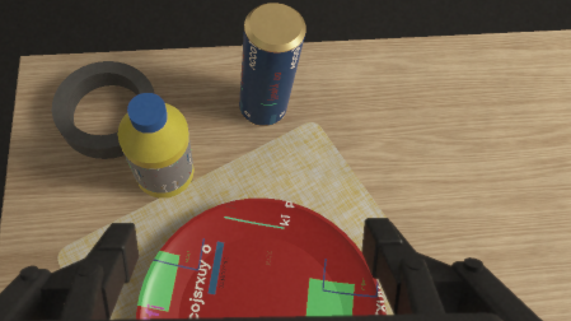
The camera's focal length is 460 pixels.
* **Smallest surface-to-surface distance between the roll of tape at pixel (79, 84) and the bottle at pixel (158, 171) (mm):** 9
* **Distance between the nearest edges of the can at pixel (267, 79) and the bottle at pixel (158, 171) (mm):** 74
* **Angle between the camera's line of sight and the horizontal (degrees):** 64
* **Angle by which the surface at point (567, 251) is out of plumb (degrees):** 90
